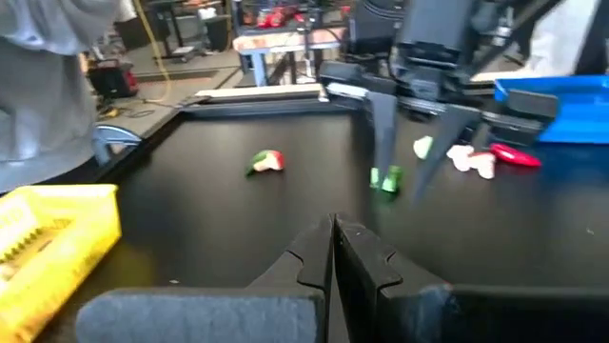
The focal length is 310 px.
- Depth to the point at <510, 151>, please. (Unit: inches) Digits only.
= 14.2
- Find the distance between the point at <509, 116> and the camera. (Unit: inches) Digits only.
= 9.1
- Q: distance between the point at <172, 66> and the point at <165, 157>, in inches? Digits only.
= 186.3
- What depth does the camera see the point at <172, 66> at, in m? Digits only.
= 4.555
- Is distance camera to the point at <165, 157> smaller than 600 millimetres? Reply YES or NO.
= YES
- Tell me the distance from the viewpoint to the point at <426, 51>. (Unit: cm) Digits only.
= 22.3
